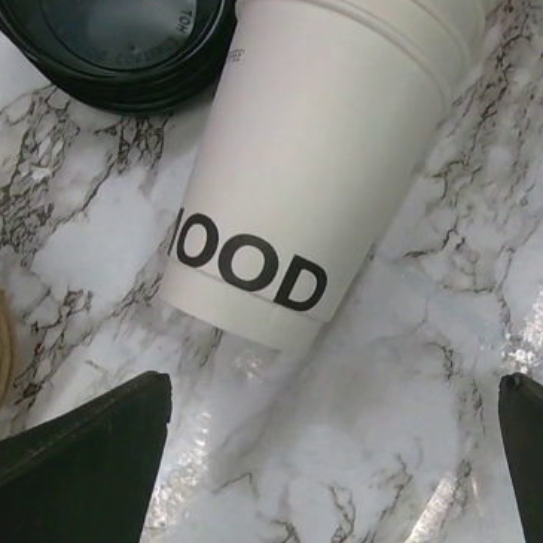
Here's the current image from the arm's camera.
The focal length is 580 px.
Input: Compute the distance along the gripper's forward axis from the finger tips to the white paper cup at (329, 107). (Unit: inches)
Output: 3.5
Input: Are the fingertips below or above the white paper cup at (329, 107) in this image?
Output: below
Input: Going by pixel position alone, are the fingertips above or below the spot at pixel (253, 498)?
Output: above
